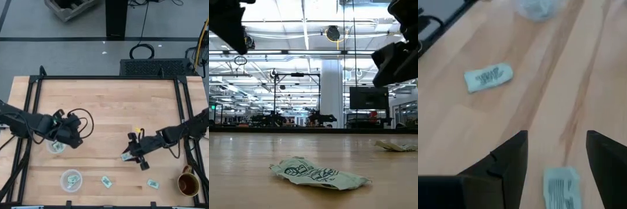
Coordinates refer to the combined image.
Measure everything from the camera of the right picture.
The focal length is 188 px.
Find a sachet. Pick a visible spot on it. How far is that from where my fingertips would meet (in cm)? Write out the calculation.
Where the fingertips would meet: at (557, 137), depth ≈ 10.9 cm
Sachet: at (559, 187), depth ≈ 16.6 cm
Ahead = object depth - fingertip depth = 16.6 - 10.9 = 5.7 cm
Right of the fingertips ≈ 0.8 cm
Down from the fingertips ≈ 5.4 cm
Total distance = √(ahead² + right² + down²) = √(5.7² + 0.8² + 5.4²) = 7.9 cm
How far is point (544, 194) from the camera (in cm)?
16.4
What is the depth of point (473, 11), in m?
0.320
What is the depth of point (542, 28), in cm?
29.7
